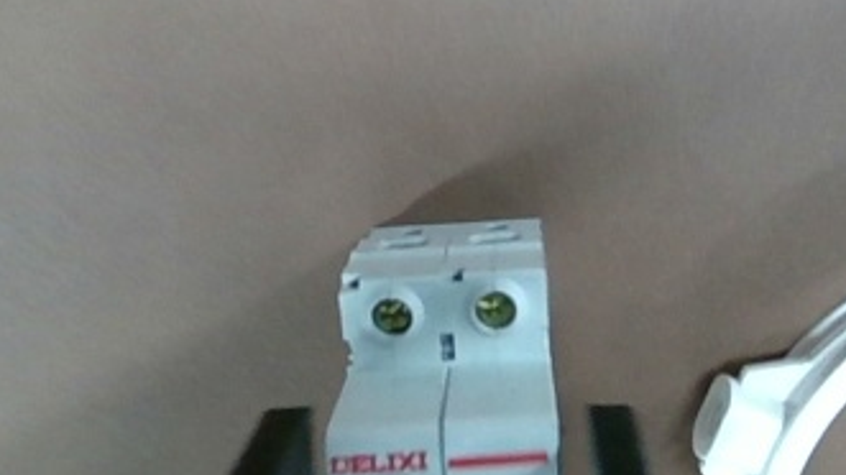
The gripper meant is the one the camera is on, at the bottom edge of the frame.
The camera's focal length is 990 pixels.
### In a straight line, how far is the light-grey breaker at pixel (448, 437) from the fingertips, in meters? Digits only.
0.018

